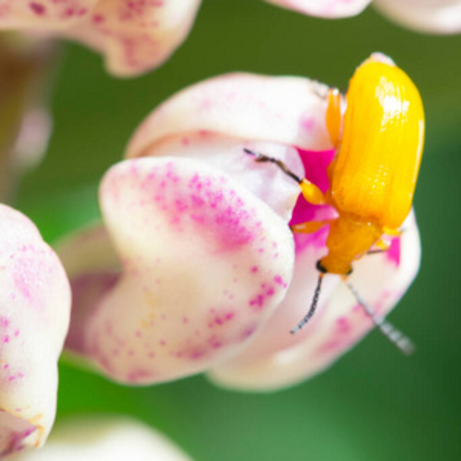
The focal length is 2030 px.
estimated depth of the beetle antenna at <384, 326>:
10 centimeters
distance between the white flower petal at <185, 269> and the beetle wing cover at <378, 146>:
1 centimeter
distance camera to the flower at <222, 246>:
8 centimeters
the beetle leg at <301, 182> distance to camera:
8 centimeters
